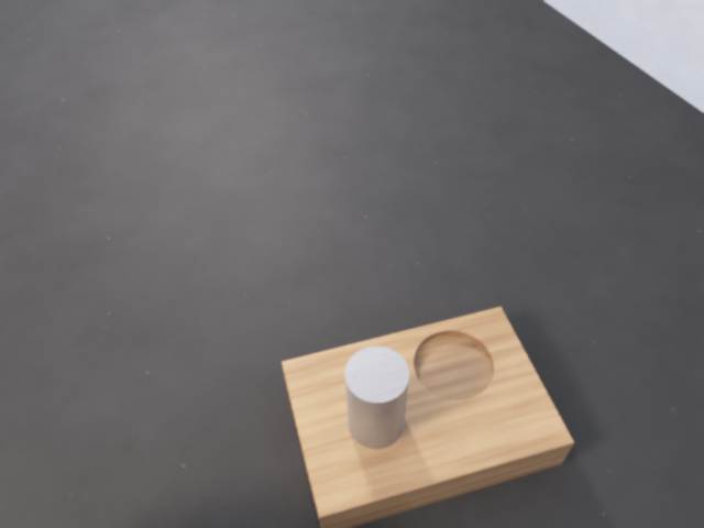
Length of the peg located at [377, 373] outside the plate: 1.7 inches
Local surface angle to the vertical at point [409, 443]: 90 deg
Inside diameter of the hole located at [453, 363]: 1.5 inches
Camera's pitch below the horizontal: 50 deg
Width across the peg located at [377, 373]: 1.0 inches
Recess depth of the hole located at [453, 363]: 0.2 inches
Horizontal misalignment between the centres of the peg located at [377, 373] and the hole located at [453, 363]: 1.9 inches
